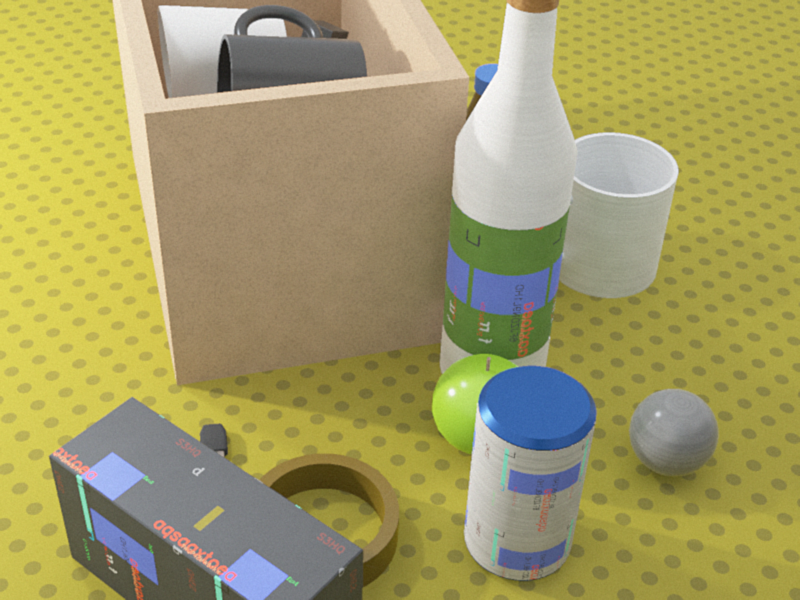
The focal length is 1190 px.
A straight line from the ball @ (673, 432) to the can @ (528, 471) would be 14 cm long.
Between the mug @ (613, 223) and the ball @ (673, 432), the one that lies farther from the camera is the mug.
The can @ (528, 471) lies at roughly 65 cm from the camera.
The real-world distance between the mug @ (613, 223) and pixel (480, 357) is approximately 17 cm.
